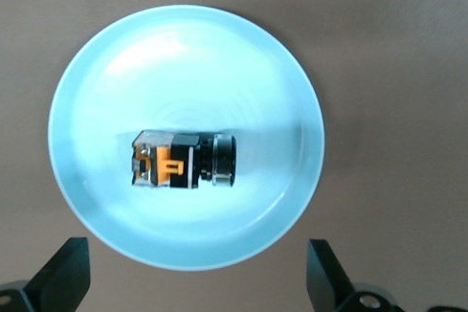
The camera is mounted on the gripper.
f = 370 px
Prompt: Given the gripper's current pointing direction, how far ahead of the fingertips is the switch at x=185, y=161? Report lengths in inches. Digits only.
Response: 2.8

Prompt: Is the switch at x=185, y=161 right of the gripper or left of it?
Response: left

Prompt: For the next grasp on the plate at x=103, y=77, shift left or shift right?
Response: left

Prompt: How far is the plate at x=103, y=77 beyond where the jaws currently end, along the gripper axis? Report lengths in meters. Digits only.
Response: 0.092

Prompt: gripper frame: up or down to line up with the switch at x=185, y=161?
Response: up

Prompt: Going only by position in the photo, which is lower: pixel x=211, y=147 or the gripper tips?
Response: the gripper tips

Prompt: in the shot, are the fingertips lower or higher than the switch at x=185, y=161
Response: lower

